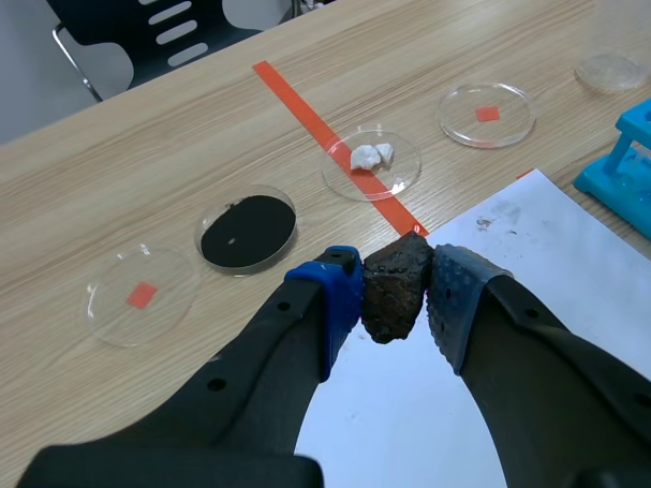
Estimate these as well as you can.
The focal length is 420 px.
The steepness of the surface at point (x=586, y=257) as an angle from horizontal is 0 deg.
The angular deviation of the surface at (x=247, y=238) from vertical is 87 deg.
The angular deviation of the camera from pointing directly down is 36 deg.
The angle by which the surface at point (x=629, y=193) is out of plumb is 88 deg.
